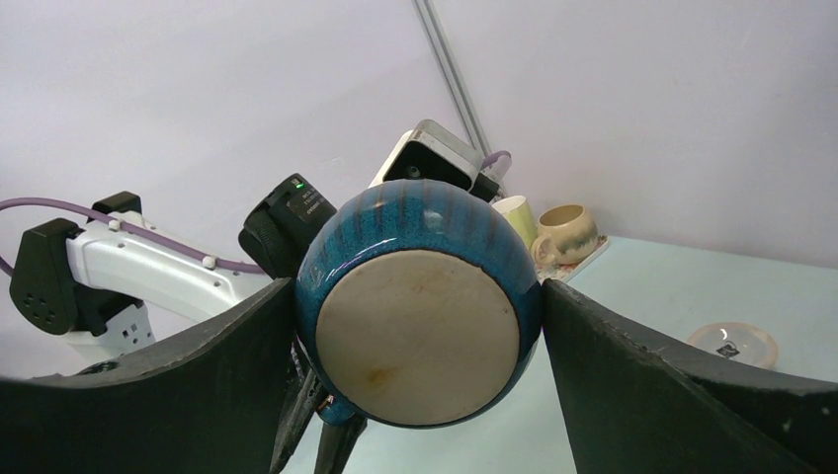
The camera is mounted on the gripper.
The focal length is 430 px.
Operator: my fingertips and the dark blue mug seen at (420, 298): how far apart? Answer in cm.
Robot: Estimated at 3.5 centimeters.
